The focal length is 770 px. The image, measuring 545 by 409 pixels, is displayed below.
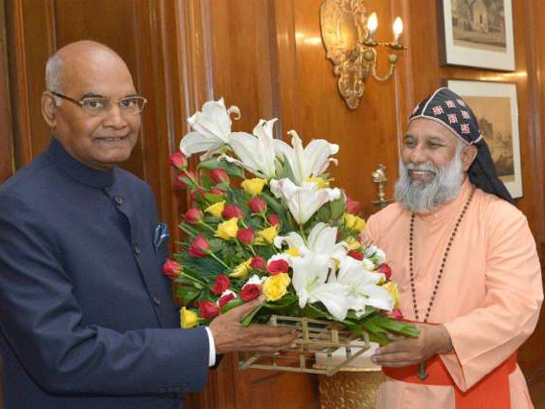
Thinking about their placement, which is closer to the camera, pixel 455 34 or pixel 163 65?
pixel 163 65

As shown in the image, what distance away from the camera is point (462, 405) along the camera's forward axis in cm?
281

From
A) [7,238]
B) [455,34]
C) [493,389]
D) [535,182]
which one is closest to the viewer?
[7,238]

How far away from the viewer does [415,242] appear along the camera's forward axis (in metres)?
3.05

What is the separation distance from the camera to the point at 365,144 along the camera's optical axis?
4.36m

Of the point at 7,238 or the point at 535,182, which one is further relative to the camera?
the point at 535,182

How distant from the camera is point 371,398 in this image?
129 inches

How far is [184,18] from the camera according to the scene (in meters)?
3.26

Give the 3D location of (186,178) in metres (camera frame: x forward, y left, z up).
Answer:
(2.18, 0.24, 0.07)

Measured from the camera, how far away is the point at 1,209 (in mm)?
1943

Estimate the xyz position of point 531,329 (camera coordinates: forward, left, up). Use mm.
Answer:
(2734, -924, -445)

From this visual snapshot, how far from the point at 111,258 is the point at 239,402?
1.62 m

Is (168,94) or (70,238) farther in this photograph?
(168,94)

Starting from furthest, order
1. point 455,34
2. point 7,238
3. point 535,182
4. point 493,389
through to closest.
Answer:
point 535,182 → point 455,34 → point 493,389 → point 7,238

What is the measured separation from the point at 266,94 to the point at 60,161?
1700mm

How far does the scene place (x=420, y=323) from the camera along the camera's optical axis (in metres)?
2.65

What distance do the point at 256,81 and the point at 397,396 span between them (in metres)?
1.58

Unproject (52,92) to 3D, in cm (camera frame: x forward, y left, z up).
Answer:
(208, 60, 30)

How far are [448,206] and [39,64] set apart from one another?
6.81ft

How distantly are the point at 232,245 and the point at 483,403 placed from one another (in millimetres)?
1318

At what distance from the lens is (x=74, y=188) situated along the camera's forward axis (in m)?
2.15

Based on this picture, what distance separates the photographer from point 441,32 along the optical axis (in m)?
5.02

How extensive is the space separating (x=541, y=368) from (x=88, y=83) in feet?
16.6
